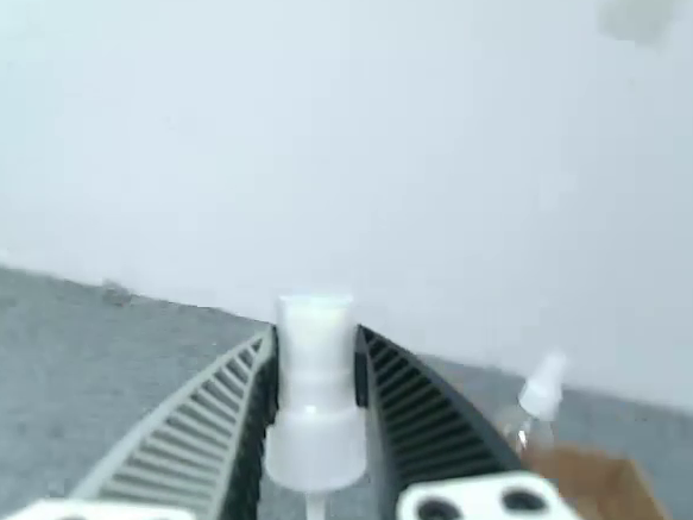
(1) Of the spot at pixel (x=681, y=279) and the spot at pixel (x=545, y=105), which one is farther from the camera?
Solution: spot at pixel (x=681, y=279)
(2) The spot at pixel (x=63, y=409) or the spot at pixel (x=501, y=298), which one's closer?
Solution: spot at pixel (x=63, y=409)
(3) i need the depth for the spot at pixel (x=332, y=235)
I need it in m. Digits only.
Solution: 0.532
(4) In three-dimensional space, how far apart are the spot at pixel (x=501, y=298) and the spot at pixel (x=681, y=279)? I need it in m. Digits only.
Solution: 0.181
